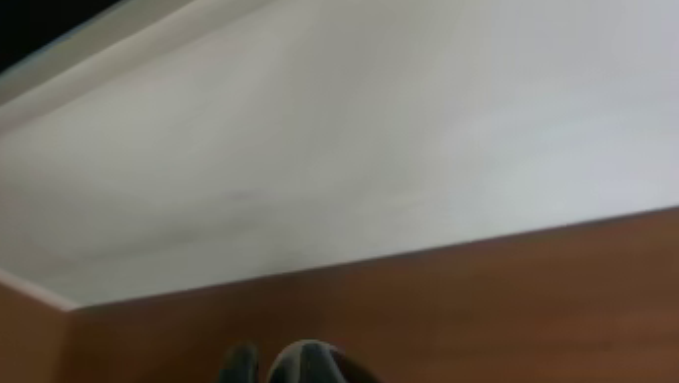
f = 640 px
depth from camera for the spot at column 249, row 105
Roughly 51.7 centimeters from the viewpoint.
What's the straight distance from the spot at column 399, row 346 over to the spot at column 249, row 105?
About 29.7 centimeters.
what is distance of the spot at column 103, row 143 to the camera
Roughly 58.7 centimeters.
Find out if the spot at column 573, row 56 is farther than 30 centimeters from the camera
Write 1 for yes and 0 for no.
1
How far away does the spot at column 399, row 346 sit from the point where this was shot?
Close to 65.9 centimeters.
